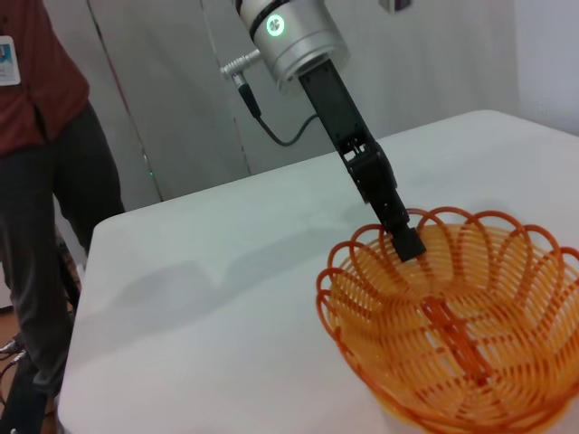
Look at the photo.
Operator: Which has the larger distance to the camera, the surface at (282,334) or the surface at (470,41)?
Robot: the surface at (470,41)
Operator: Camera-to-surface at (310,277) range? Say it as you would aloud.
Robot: fifty-two centimetres
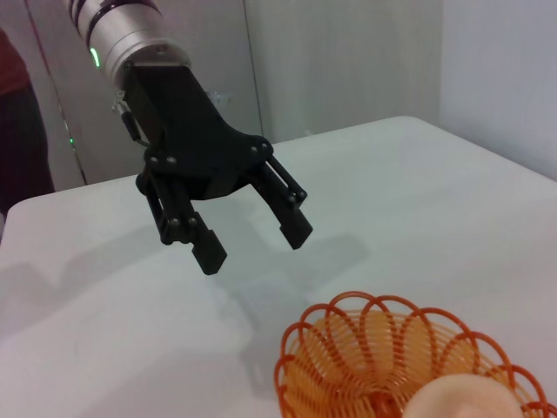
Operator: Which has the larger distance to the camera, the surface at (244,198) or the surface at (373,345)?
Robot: the surface at (244,198)
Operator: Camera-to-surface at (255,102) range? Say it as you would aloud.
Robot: two hundred thirty centimetres
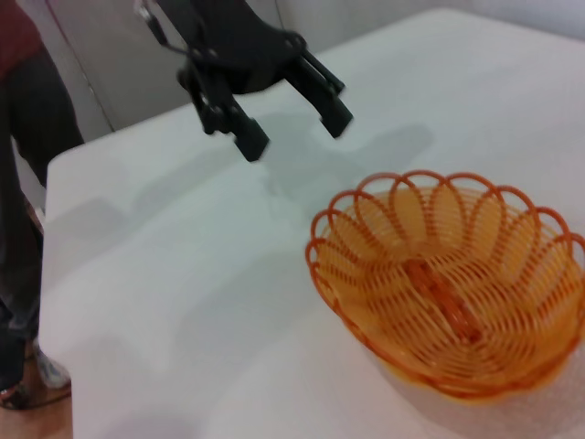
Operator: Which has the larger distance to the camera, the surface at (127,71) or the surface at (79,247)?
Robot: the surface at (127,71)
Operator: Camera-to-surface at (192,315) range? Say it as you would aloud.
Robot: forty-one centimetres
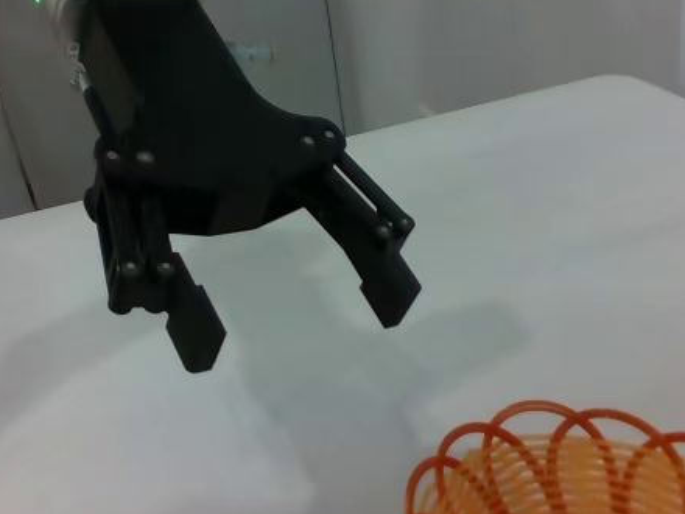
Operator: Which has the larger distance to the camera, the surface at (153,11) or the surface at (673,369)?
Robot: the surface at (673,369)
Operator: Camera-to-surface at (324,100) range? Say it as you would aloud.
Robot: two hundred thirty-six centimetres
